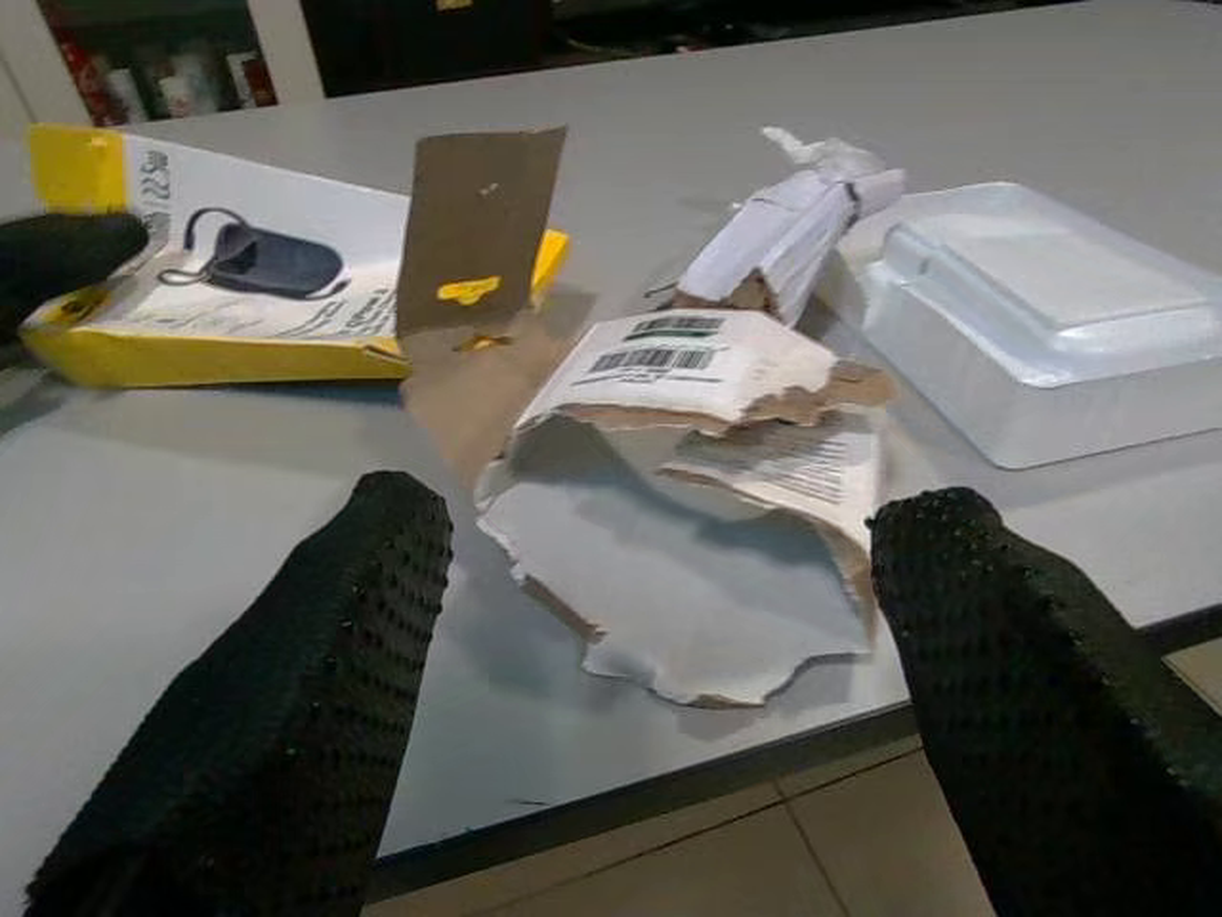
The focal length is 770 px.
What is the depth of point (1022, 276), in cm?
25.5
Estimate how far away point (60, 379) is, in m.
0.305
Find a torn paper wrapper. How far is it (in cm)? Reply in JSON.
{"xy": [663, 495], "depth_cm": 20.2}
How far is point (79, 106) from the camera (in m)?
0.958
